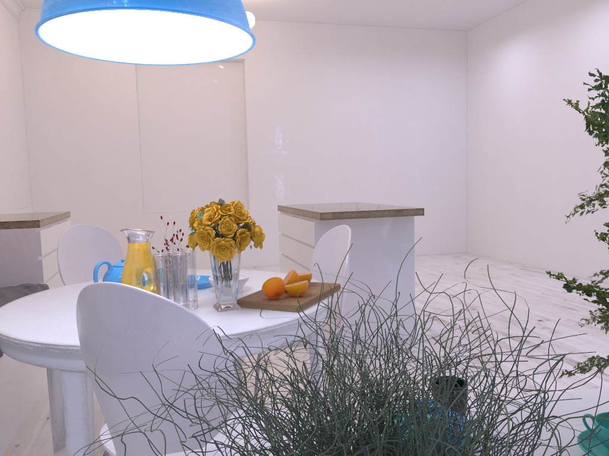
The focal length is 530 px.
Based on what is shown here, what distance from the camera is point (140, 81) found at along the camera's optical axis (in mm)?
6055

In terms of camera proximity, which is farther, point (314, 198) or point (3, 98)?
point (314, 198)

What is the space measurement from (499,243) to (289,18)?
3.70 meters

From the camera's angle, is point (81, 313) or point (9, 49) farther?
point (9, 49)

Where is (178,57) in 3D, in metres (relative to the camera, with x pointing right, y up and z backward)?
(-0.40, 0.55, -1.70)

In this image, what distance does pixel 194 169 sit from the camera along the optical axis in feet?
20.6

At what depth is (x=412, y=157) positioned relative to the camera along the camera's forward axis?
22.5ft

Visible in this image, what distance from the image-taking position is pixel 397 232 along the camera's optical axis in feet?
10.8

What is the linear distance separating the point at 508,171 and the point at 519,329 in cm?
319

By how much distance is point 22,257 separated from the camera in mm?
3019

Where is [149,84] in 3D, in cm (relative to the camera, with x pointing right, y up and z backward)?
(-179, 166, -608)

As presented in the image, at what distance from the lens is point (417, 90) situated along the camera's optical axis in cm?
680

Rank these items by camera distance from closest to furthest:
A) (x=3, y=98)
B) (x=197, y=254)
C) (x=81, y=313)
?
(x=81, y=313), (x=3, y=98), (x=197, y=254)

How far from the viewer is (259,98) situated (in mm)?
6283

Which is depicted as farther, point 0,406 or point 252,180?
point 252,180

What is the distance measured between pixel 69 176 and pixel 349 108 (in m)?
3.38

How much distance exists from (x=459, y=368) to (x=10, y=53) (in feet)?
16.6

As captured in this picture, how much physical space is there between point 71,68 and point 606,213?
563 cm

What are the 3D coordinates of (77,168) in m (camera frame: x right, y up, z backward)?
(-2.51, 0.66, -5.83)

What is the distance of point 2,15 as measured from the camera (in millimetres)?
5005

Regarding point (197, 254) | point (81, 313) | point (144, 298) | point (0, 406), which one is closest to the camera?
point (144, 298)

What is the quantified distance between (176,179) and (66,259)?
388cm

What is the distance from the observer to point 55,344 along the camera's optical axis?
1338 mm
